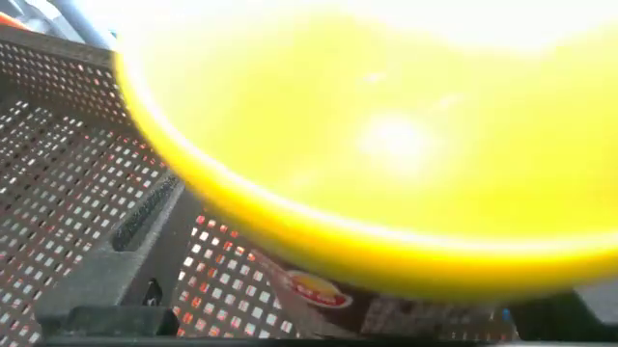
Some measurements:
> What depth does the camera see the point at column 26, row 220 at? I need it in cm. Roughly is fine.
28 centimeters
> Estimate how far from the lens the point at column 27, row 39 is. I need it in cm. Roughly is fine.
30 centimeters
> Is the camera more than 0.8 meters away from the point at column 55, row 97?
no
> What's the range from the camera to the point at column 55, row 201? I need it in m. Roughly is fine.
0.29 meters
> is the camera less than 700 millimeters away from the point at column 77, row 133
yes
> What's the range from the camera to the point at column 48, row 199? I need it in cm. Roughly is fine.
29 centimeters
